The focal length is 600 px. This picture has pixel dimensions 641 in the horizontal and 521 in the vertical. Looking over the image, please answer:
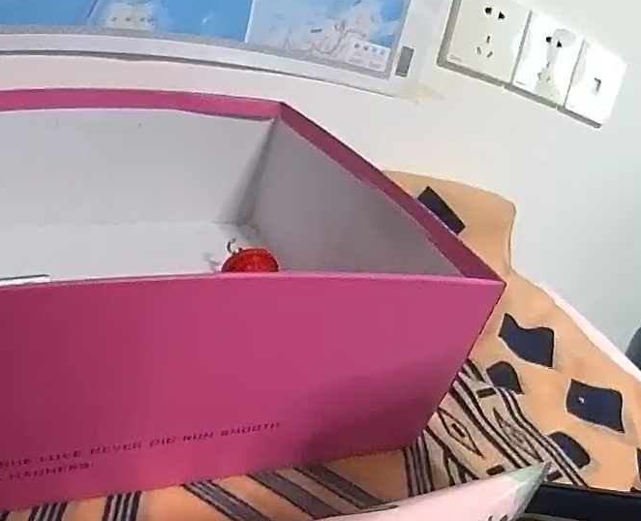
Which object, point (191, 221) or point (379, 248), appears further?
point (191, 221)

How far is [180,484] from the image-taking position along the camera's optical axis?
237 millimetres

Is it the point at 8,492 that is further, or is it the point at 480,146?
the point at 480,146

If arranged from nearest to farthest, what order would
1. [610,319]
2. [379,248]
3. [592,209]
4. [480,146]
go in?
[379,248] < [480,146] < [592,209] < [610,319]

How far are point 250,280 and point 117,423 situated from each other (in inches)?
2.82

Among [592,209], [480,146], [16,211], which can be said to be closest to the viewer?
[16,211]

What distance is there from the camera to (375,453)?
0.963 feet

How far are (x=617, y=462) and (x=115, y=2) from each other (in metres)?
0.461

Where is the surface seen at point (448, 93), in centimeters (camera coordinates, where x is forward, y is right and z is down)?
(54.0, 12.1, -16.2)

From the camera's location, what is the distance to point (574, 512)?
16.5 cm

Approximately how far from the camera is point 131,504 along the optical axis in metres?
0.220

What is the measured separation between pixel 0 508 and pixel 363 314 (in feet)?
0.533

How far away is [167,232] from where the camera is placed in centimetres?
42.8

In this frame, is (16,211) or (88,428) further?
(16,211)

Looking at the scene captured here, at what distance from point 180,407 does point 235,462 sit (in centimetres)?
5.1

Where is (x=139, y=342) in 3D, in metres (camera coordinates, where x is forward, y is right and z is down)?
(0.187, -0.058, 0.026)

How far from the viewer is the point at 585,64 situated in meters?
0.582

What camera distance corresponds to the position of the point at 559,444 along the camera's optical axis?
350 millimetres

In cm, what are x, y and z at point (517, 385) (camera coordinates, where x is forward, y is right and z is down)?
(39.5, 13.8, 7.9)

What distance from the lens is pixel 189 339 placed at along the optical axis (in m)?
0.196

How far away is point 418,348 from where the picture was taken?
26.0cm

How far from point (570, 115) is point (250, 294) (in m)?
0.544

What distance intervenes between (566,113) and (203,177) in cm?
41.0
